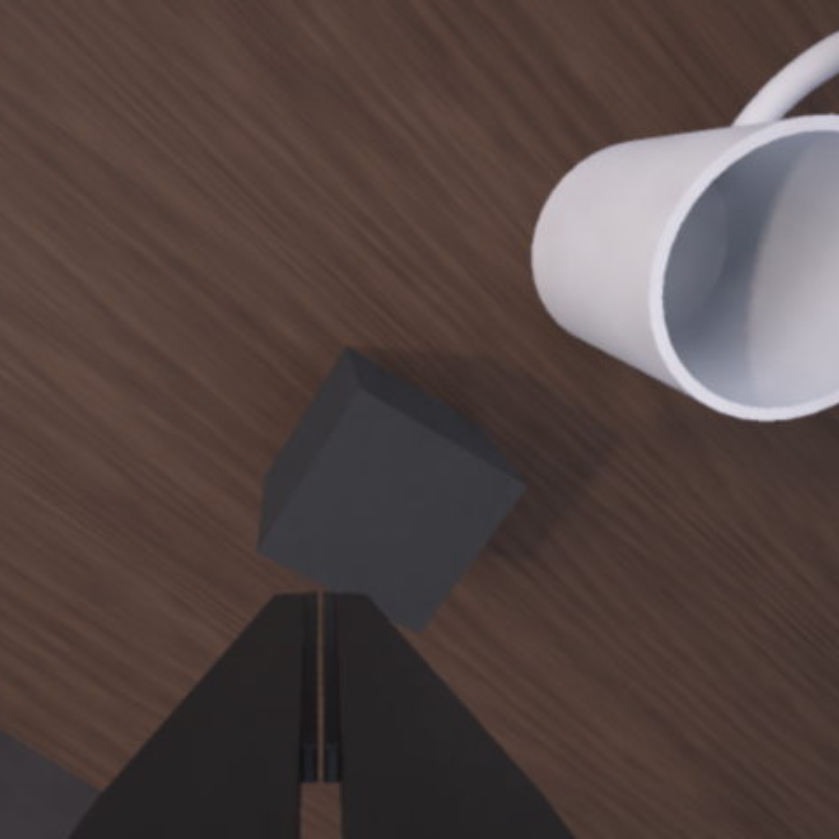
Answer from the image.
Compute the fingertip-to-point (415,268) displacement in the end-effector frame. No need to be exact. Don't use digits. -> right by three centimetres; up by four centimetres; forward by fourteen centimetres
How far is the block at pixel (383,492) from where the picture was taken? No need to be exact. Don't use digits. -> twenty-one centimetres
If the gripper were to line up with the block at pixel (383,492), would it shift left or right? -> right
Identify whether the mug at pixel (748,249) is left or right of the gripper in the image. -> right
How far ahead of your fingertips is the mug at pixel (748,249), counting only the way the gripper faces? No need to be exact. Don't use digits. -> thirteen centimetres
